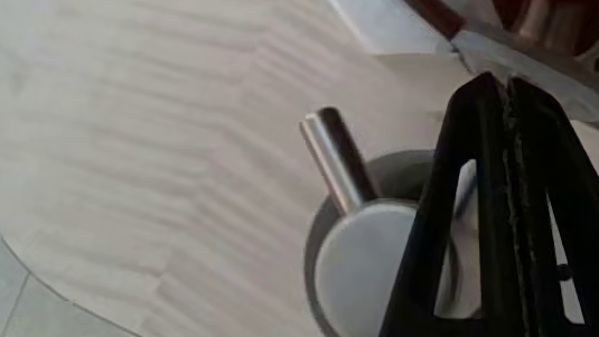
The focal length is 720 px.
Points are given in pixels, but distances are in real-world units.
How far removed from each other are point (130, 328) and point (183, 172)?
9.2 cm

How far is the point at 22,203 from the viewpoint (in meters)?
0.466

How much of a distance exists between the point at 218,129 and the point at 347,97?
0.078m

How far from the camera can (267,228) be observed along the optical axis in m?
0.410

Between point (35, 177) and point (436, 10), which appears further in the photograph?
point (35, 177)

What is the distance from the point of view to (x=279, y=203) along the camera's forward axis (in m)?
0.408

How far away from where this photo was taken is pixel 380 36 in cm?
15.4

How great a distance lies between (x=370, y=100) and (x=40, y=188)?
208 millimetres

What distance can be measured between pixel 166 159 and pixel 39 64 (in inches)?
4.15

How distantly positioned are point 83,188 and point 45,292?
97.4 cm

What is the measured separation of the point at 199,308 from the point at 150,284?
0.033 m

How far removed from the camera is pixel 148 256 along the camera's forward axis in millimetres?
435

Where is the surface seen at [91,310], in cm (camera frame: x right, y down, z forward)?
(-11.5, 8.1, 44.4)

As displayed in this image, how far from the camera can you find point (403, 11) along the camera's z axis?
5.96 inches

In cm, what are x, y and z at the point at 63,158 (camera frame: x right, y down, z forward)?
(-13.6, -0.7, 46.0)

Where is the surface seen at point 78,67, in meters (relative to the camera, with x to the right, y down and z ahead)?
(-0.129, -0.061, 0.462)

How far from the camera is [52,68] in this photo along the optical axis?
468 mm

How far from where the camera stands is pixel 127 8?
45.4 centimetres

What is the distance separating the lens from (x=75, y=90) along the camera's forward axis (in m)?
0.461
